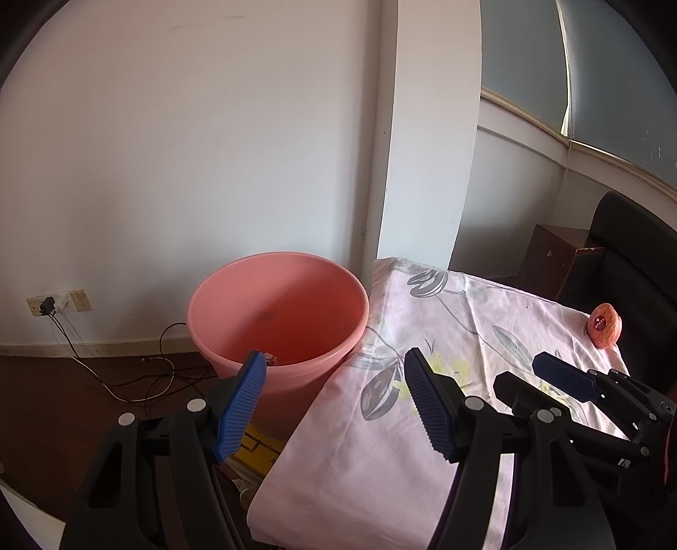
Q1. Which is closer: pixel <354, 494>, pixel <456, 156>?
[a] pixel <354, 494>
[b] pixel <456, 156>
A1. [a] pixel <354, 494>

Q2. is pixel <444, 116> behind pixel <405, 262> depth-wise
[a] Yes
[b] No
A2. [a] Yes

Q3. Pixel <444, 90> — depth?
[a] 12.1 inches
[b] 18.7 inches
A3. [b] 18.7 inches

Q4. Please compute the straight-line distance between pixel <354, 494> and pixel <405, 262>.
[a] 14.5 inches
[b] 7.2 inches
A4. [a] 14.5 inches

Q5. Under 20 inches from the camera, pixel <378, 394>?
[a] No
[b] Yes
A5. [b] Yes

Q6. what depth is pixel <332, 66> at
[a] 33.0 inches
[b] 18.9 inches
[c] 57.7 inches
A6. [b] 18.9 inches

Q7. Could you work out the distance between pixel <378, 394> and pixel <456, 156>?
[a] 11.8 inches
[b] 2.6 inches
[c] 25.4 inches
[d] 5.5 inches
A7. [c] 25.4 inches

